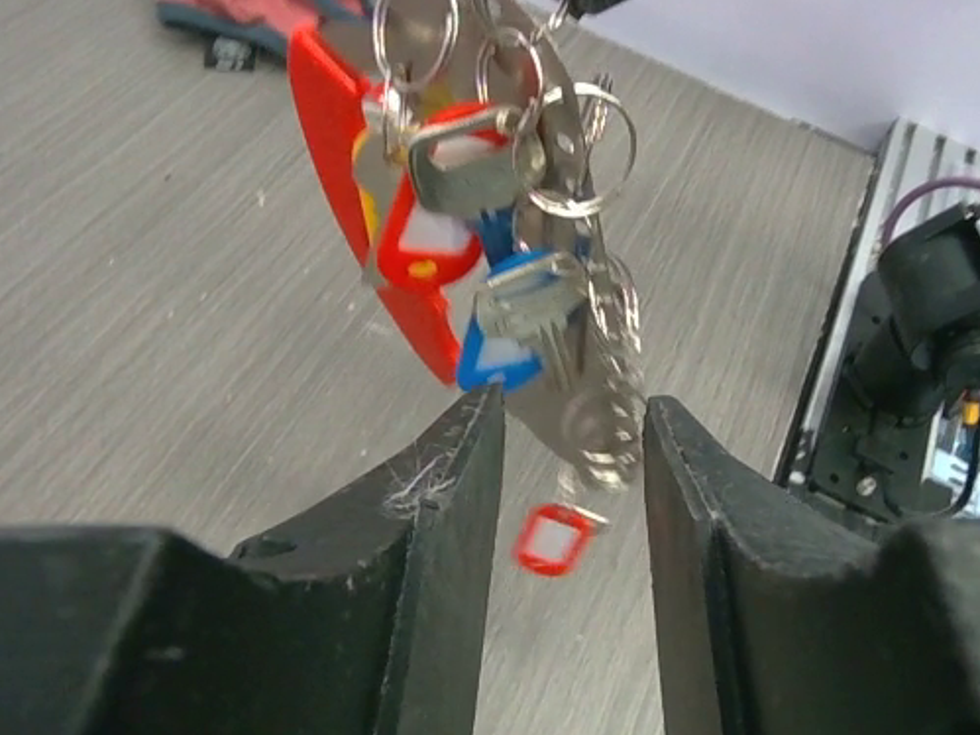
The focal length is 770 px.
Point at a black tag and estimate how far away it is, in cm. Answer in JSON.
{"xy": [224, 54], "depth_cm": 59.6}
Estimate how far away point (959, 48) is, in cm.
65.4
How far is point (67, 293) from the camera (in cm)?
46.3
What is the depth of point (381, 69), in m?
0.15
